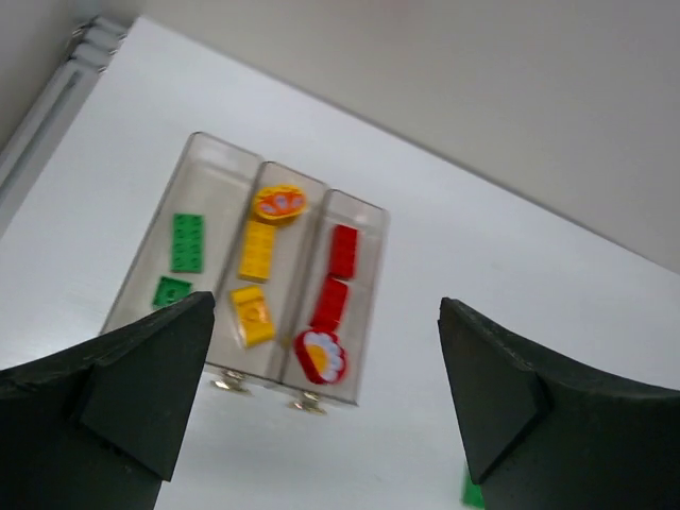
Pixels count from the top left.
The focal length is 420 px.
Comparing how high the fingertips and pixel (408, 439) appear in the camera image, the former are higher.
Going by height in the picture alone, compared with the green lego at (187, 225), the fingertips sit lower.
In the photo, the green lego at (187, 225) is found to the left of the gripper.
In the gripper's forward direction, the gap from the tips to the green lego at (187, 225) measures 9 inches.
